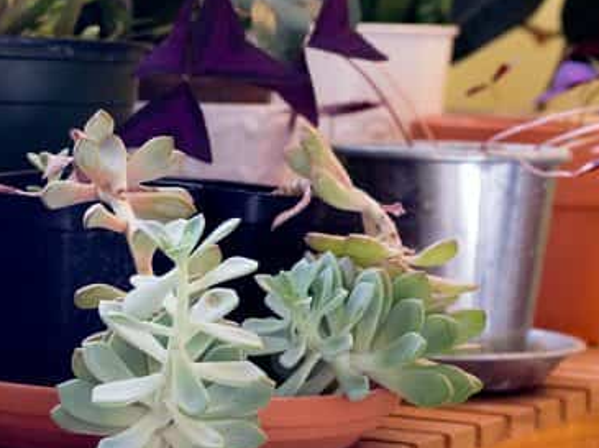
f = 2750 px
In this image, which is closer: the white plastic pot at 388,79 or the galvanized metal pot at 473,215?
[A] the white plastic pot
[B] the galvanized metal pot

[B]

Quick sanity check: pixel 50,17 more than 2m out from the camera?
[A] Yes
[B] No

[B]

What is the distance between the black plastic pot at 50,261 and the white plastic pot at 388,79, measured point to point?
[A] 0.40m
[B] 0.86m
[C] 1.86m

[A]

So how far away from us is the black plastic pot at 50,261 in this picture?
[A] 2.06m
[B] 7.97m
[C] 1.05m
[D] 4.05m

[C]

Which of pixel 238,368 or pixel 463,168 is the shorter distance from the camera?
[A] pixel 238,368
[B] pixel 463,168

[A]

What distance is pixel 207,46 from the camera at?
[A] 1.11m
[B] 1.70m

[A]

